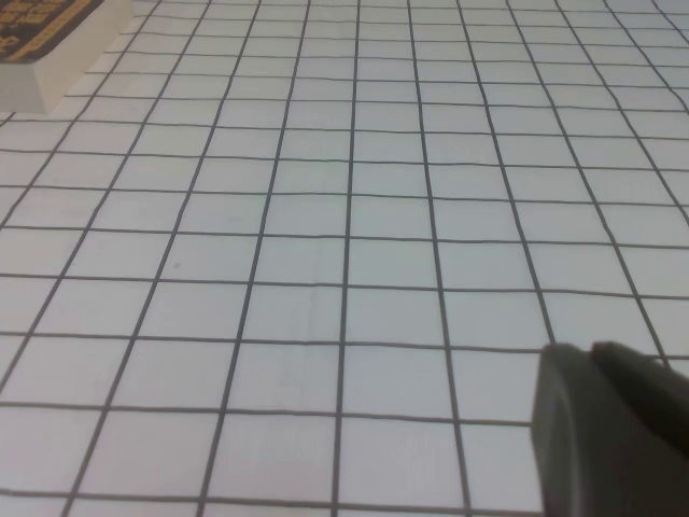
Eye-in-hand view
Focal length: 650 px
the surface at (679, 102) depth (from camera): 47.7 cm
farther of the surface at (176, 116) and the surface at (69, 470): the surface at (176, 116)
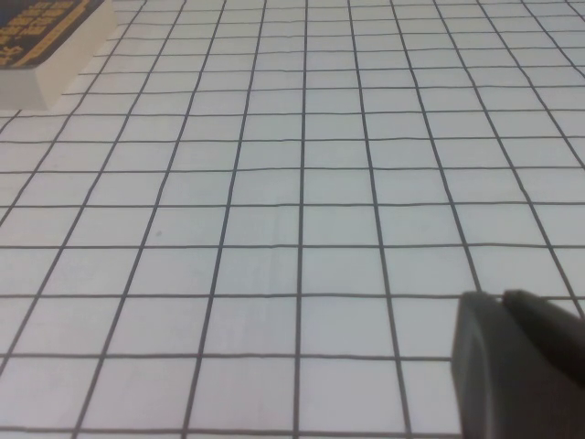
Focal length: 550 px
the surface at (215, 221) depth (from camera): 34.6 cm
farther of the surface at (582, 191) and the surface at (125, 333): the surface at (582, 191)
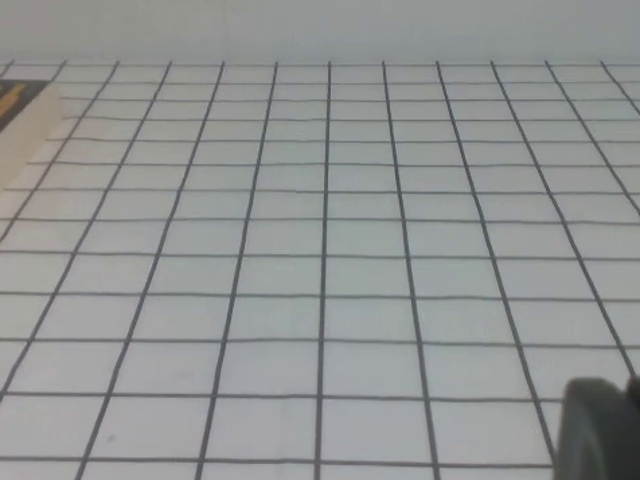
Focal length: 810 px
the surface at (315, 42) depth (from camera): 74.1 cm
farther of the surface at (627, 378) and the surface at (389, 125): the surface at (389, 125)
